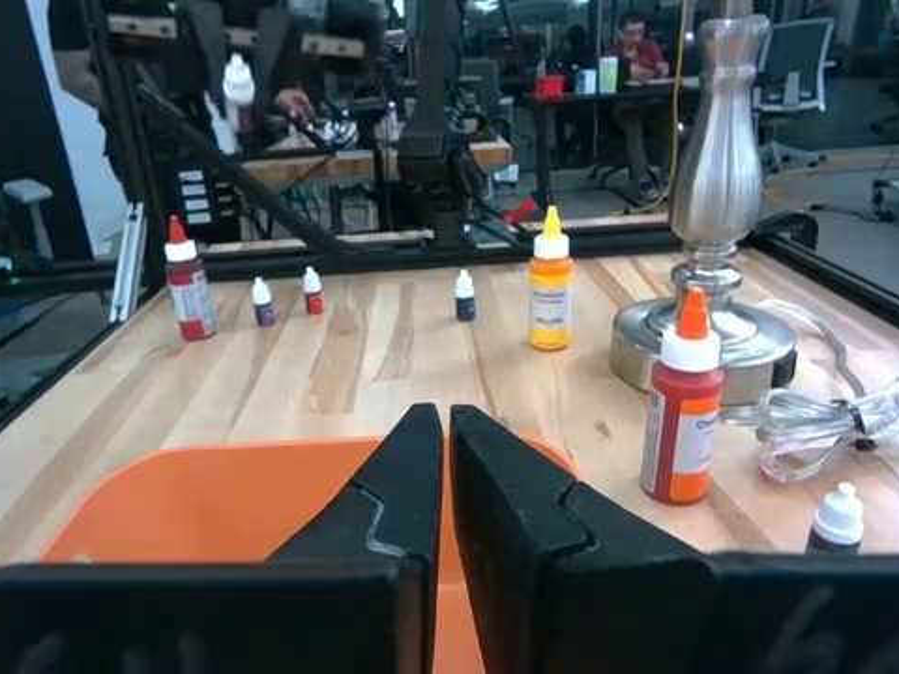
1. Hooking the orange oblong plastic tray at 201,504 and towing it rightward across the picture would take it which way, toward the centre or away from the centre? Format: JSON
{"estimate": "toward the centre"}
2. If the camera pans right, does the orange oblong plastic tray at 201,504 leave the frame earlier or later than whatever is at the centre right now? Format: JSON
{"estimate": "earlier"}
